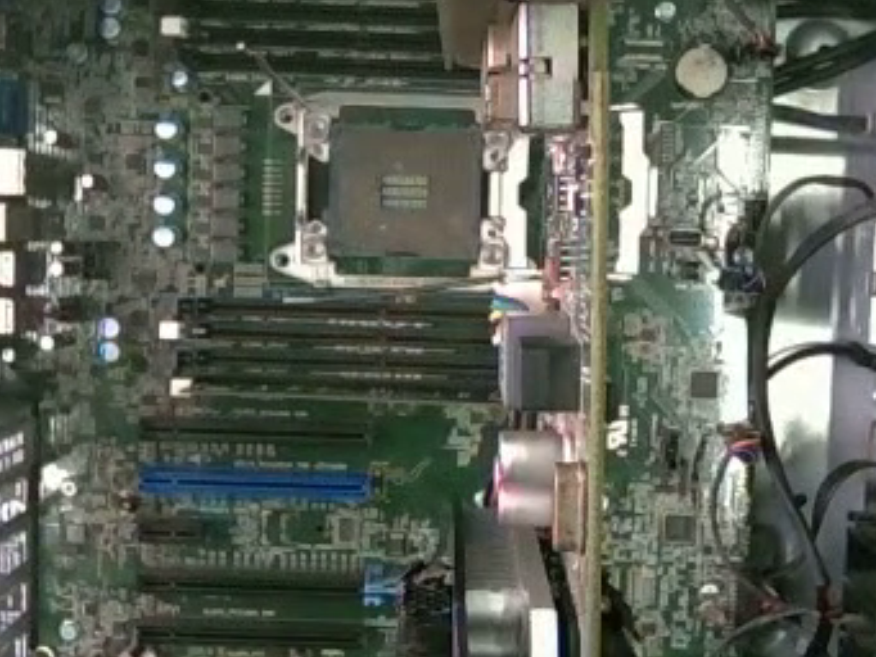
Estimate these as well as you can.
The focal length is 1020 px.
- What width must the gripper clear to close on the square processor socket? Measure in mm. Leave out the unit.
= 59
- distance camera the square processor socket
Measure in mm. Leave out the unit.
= 393
